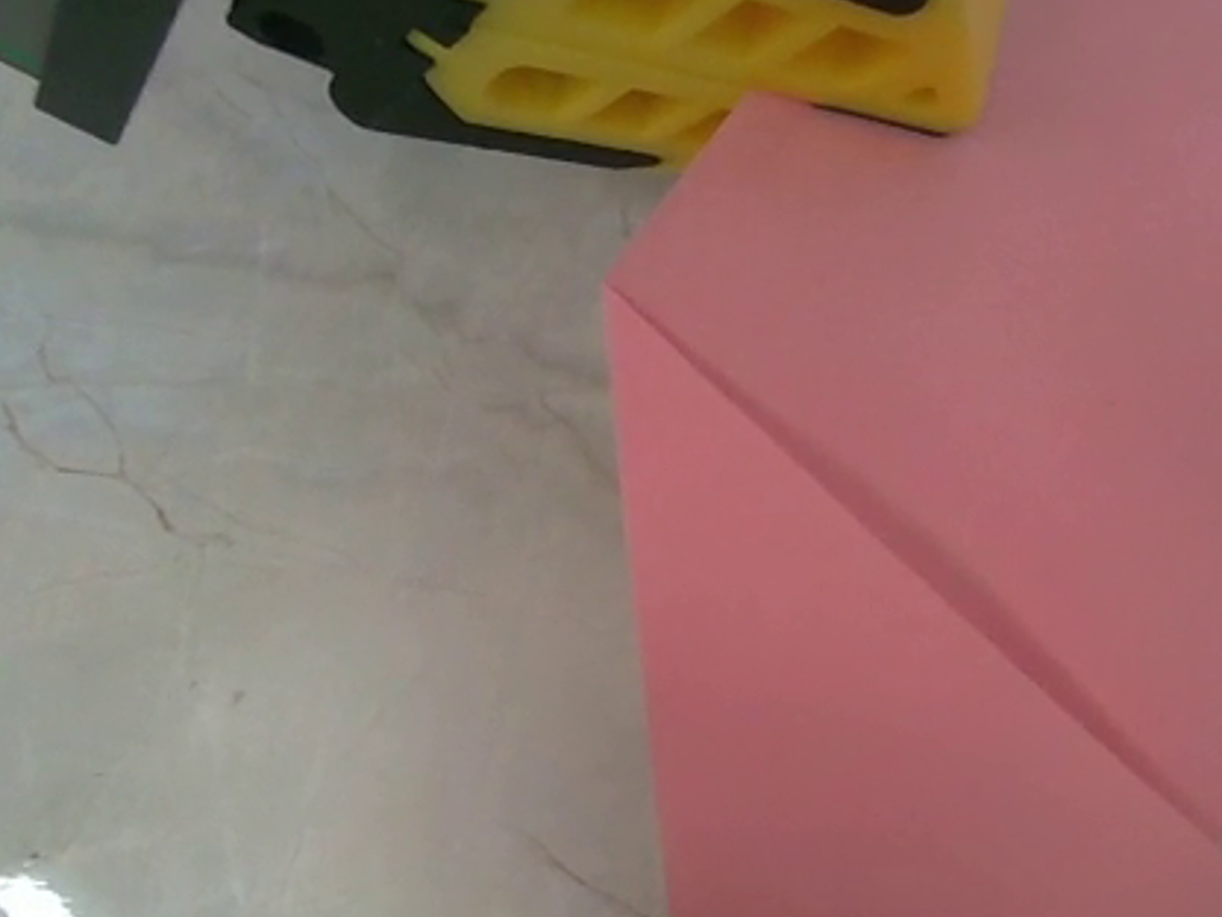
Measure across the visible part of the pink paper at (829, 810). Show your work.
Real size ≈ 6.0 cm
Edges: (661, 829), (1134, 777)
Size in pixels = √((1134 - 661)² + (829 - 777)²) = 476 px
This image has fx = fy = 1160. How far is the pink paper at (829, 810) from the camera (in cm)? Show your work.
Depth = focal length × real size / size in pixels = 1160 × 6.0 / 476 = 14.6 cm
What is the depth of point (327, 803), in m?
0.152
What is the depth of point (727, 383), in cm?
14.3
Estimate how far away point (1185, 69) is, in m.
0.156
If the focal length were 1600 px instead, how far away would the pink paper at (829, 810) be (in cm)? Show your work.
Depth = focal length × real size / size in pixels = 1600 × 6.0 / 476 = 20.2 cm
